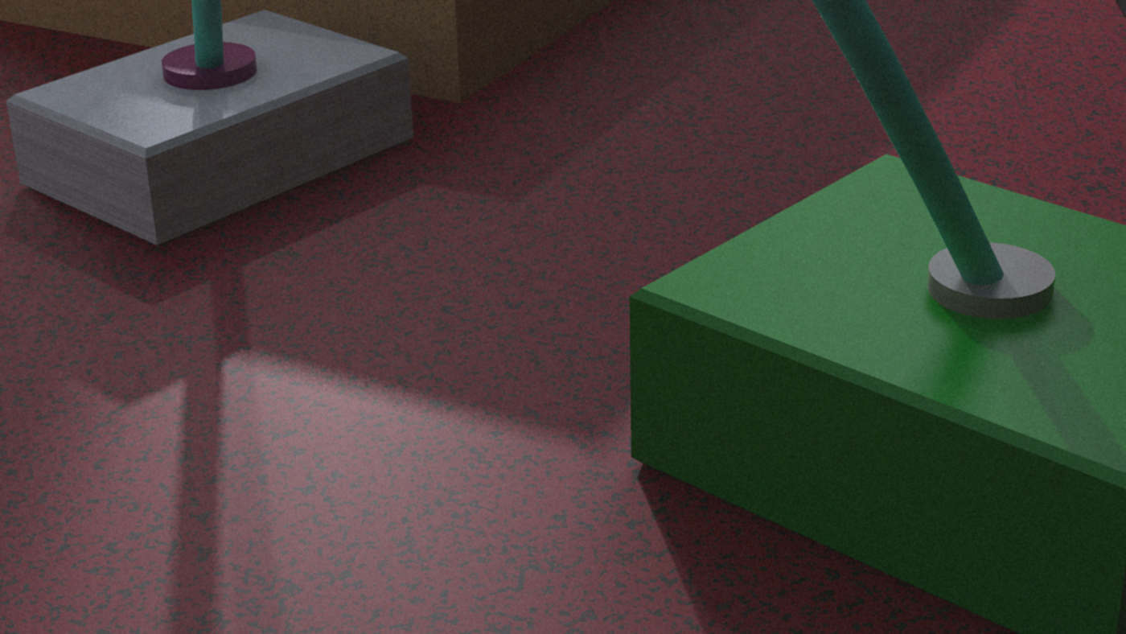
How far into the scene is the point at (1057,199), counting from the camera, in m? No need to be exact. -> Around 0.58 metres.
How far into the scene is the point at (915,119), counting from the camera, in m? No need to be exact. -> Around 0.38 metres.
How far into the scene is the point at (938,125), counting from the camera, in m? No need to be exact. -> Around 0.64 metres.
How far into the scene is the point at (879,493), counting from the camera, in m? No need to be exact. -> Around 0.41 metres.
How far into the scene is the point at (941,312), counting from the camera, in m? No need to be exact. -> Around 0.42 metres.
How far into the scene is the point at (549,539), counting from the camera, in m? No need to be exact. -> Around 0.43 metres.
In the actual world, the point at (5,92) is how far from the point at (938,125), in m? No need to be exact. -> Close to 0.33 metres.
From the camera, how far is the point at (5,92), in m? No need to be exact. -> Roughly 0.68 metres from the viewpoint.
